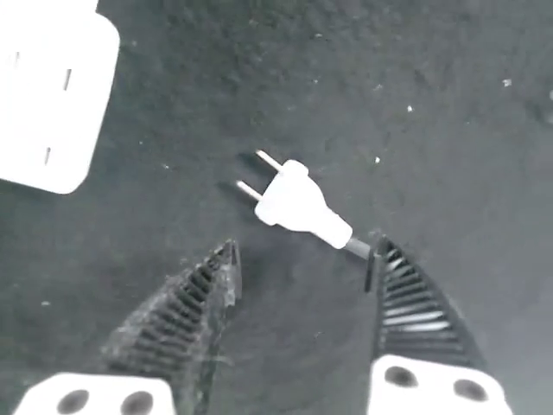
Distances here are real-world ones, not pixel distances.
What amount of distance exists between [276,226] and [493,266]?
0.120 m

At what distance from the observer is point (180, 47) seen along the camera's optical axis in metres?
0.122

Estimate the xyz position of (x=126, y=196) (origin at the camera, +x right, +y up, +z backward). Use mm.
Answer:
(-50, 2, -135)

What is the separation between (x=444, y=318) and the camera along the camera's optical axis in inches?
3.57

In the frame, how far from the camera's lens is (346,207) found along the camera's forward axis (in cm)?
16.0

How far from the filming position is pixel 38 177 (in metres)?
0.116

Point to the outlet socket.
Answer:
(52, 95)

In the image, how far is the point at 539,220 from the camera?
194mm

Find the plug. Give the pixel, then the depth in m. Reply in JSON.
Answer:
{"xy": [298, 205], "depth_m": 0.150}

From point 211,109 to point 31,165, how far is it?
0.184 feet

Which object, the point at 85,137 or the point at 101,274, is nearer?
the point at 85,137

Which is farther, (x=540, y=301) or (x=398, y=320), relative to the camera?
(x=540, y=301)

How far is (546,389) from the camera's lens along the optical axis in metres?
0.261

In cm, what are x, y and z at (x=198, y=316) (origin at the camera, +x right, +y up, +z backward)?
(-1.8, -2.8, -9.6)

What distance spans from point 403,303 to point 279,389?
12.0cm

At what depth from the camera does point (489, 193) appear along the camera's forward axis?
0.585ft

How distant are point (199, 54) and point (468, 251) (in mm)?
151

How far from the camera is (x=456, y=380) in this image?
2.93 inches
